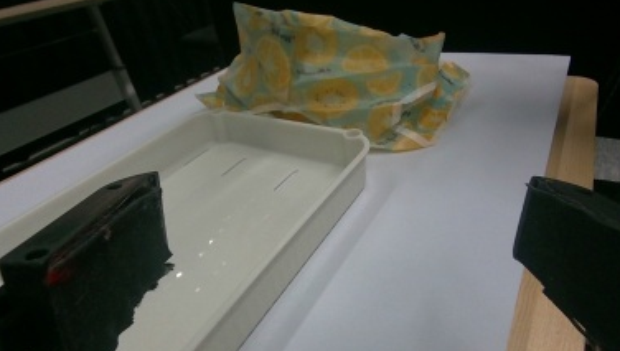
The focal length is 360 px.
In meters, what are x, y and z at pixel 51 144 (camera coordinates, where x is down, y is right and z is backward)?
(-0.151, -1.246, -1.703)

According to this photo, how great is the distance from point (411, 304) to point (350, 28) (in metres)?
0.250

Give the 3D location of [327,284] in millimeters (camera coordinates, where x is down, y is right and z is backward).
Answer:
(69, 11, -227)

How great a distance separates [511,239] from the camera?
23.7cm

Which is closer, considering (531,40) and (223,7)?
(531,40)

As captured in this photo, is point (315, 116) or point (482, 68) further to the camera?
point (482, 68)

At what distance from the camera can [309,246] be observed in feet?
0.781

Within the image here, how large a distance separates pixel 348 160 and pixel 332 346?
0.521 feet

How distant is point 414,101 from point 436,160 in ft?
0.194

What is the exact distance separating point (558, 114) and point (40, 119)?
184.5cm

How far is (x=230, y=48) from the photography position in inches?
50.76

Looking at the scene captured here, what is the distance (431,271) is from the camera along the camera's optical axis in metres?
0.225

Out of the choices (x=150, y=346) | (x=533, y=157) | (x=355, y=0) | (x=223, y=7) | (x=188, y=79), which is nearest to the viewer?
(x=150, y=346)

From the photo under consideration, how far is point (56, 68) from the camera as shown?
1.506 metres

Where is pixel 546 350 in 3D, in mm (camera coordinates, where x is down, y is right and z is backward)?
(86, 117, -177)

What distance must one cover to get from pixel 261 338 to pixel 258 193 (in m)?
0.135

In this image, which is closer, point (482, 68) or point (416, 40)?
point (416, 40)

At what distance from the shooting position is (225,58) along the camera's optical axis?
134.9 cm

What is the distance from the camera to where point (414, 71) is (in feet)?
1.097

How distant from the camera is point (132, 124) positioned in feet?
1.584

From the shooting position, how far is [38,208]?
0.902 ft

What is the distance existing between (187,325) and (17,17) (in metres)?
1.258

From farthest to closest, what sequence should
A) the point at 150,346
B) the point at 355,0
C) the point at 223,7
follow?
1. the point at 223,7
2. the point at 355,0
3. the point at 150,346
